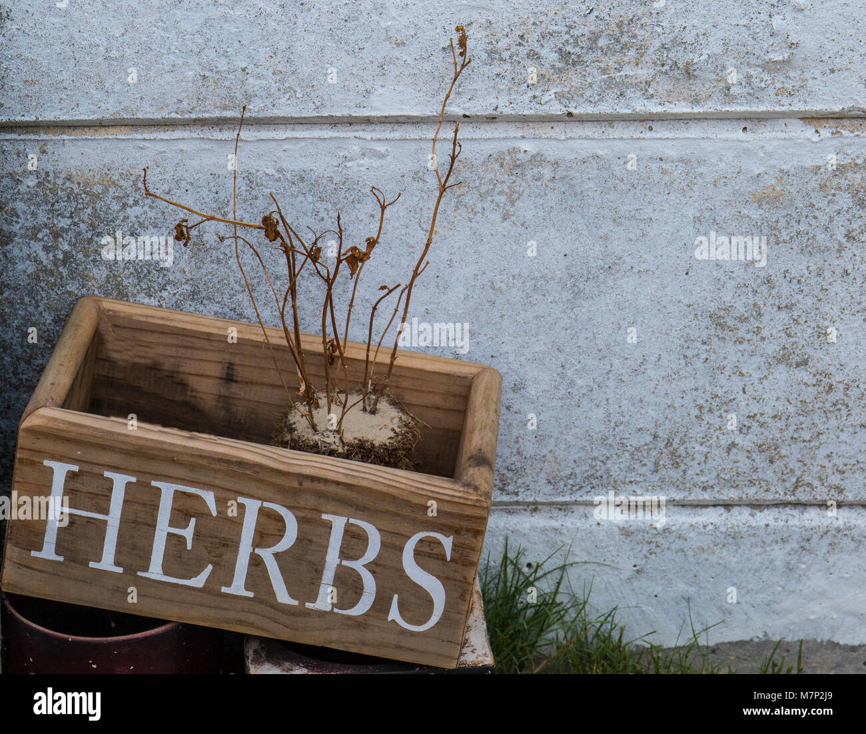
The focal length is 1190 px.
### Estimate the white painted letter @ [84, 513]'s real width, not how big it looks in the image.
Approx. 6.2 centimeters

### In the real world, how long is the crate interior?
Approx. 26.5 centimeters

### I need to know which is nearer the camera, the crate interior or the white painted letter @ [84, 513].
The white painted letter

